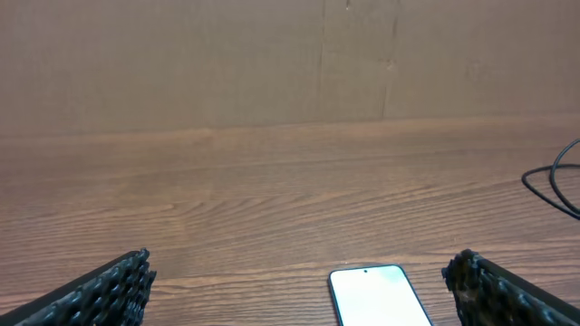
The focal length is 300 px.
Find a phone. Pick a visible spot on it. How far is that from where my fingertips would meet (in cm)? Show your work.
Where the fingertips would meet: at (287, 267), depth: about 9.5 cm
Phone: at (375, 298), depth: about 26.8 cm
Forward = object depth - fingertip depth = 26.8 - 9.5 = 17.3 cm
Right of the fingertips: about 7.9 cm
Down from the fingertips: about 9.0 cm
Total distance = sqrt(forward^2 + right^2 + down^2) = sqrt(17.3^2 + 7.9^2 + 9.0^2) = 21.0 cm
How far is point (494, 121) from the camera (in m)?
0.643
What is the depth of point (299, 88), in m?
0.594
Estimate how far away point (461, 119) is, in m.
0.652
